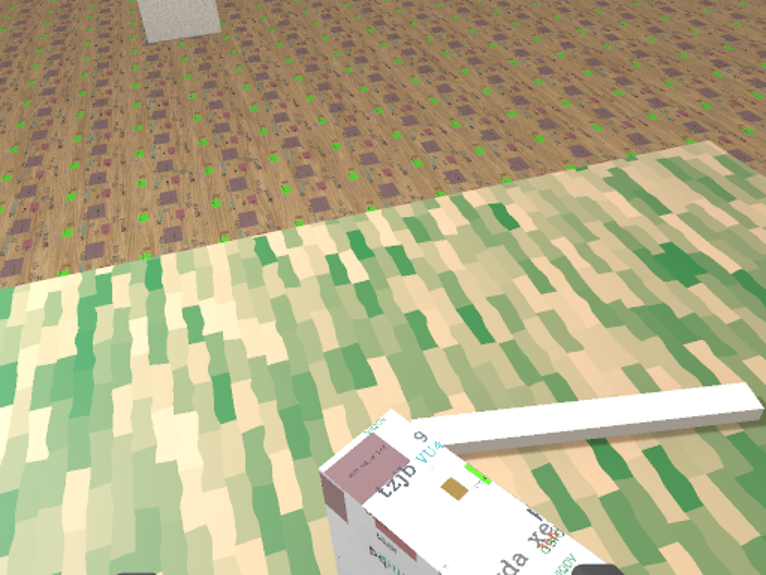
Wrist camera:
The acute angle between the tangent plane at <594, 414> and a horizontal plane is 0 deg.
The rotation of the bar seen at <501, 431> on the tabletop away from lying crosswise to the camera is 6 deg.
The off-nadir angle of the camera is 51 deg.
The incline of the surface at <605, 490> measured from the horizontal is 0 deg.
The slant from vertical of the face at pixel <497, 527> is 90 deg.
